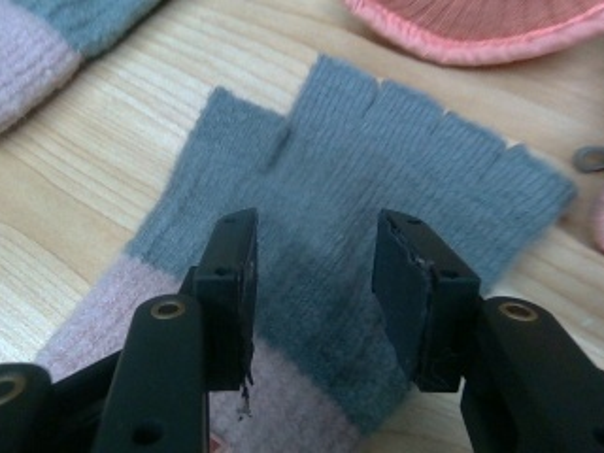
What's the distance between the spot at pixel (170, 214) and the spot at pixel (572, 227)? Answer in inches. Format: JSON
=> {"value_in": 5.2}
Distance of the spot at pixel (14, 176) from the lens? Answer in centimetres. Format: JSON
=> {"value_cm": 14.4}
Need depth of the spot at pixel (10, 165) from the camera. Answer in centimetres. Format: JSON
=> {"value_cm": 14.6}
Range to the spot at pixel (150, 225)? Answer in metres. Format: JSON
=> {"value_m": 0.136}
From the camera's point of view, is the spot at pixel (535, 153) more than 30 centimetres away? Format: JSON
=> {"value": false}
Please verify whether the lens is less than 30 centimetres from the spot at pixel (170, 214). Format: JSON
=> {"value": true}
